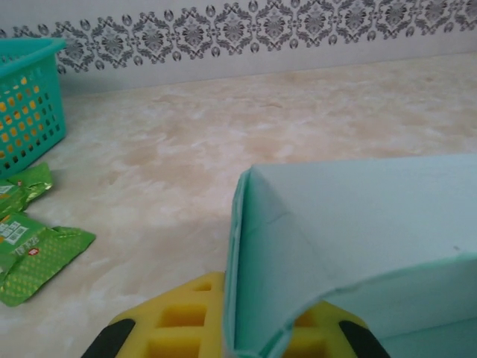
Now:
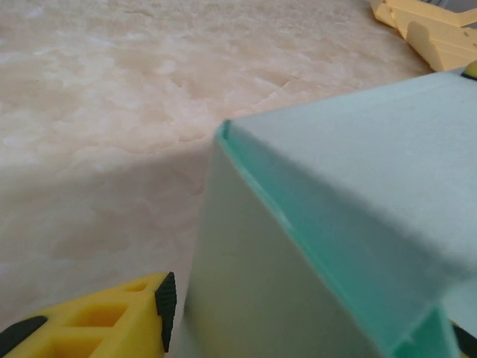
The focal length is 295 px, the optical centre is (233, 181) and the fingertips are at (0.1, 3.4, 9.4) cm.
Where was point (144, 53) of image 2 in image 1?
[269, 139]
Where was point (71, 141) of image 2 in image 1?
[201, 211]
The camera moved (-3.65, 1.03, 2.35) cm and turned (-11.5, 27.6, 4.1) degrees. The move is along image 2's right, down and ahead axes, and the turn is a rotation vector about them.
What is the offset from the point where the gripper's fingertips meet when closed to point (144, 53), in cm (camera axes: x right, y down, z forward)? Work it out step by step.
In image 1: (269, 139)
Lens distortion: small
With the camera's turn undone = (269, 139) rotated by (11.5, -27.6, -4.1) degrees = (113, 73)
Parallax in x = 113 − 144 = -31 px
Pixels from centre = 113 − 233 = -120 px
Depth = (focal length × move right − pixels from centre × move ahead) / parallax = (295 × (-3.65) − (-120) × 2.35) / (-31) = (-1076.75 − (-282)) / (-31) = -794.75 / (-31) = 25.6 cm
Right of the camera ≈ -7.8 cm
Down from the camera ≈ -11.3 cm
From the fingertips = (right, down, depth) − fingertips = (-7.8, -11.3, 25.6) − (0.1, 3.4, 9.4) = (-7.9, -14.7, 16.2) cm
Between the fingers? no
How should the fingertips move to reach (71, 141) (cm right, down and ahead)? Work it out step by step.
In image 1: (201, 211)
Lens distortion: small
With the camera's turn undone = (201, 211) rotated by (11.5, -27.6, -4.1) degrees = (36, 159)
Parallax in x = 36 − 71 = -35 px
Pixels from centre = 36 − 233 = -197 px
Depth = (focal length × move right − pixels from centre × move ahead) / parallax = (295 × (-3.65) − (-197) × 2.35) / (-35) = (-1076.75 − (-462.95)) / (-35) = -613.8 / (-35) = 17.5 cm
Right of the camera = (x − centre x) × depth / focal length = (71 − 233) × 17.5 / 295 = -9.6 cm
Down from the camera = (y − centre y) × depth / focal length = (141 − 181) × 17.5 / 295 = -2.4 cm
From the fingertips = (right, down, depth) − fingertips = (-9.6, -2.4, 17.5) − (0.1, 3.4, 9.4) = (-9.7, -5.8, 8.1) cm
Between the fingers? no
